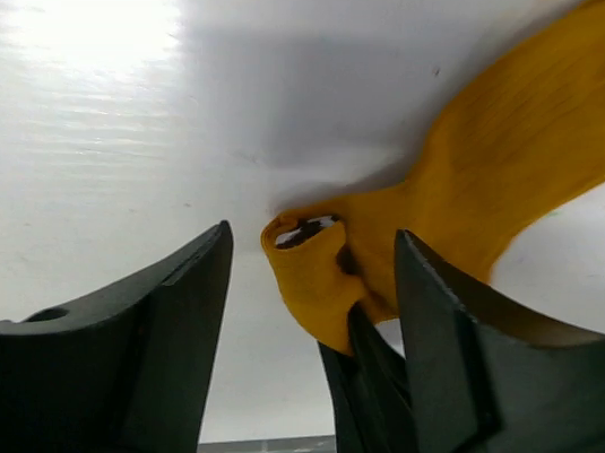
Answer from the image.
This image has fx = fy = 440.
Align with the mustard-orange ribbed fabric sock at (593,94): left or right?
Right.
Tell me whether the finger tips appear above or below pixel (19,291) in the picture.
Above.
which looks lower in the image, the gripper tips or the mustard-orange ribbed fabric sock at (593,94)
The gripper tips.
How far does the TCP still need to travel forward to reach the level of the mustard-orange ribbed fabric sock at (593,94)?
About 55 millimetres.
